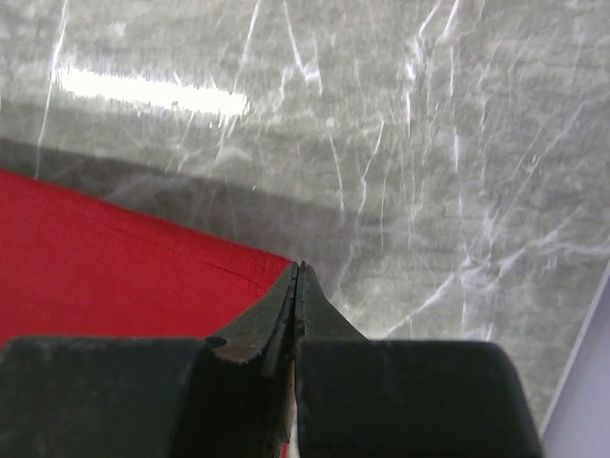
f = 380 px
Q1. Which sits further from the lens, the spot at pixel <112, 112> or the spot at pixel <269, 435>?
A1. The spot at pixel <112, 112>.

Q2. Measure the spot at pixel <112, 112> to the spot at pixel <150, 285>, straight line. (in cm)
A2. 11.8 centimeters.

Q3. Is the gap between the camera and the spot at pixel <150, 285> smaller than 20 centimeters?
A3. No.

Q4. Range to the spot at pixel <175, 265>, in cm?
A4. 25.3 centimeters.

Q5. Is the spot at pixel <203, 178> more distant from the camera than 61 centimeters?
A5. No.

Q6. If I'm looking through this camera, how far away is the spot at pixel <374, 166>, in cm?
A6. 23.4 centimeters.

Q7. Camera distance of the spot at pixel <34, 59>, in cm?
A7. 23.7 centimeters.

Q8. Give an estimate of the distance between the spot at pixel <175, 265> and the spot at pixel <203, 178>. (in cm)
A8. 6.2 centimeters.

